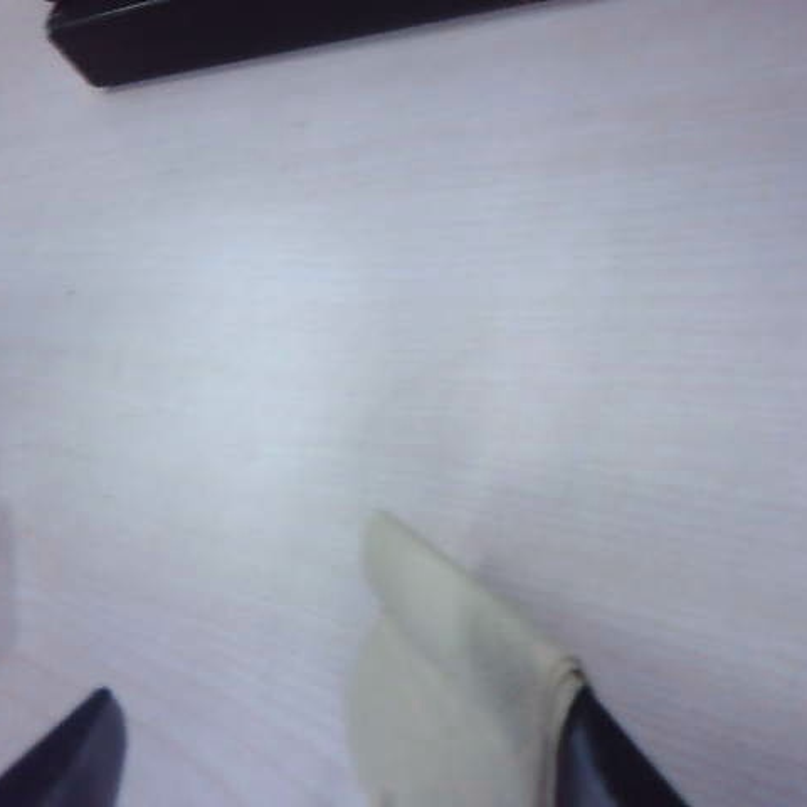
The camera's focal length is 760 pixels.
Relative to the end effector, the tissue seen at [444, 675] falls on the right.
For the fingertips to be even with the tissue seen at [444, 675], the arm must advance 43 millimeters.
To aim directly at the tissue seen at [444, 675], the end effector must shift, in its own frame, down.
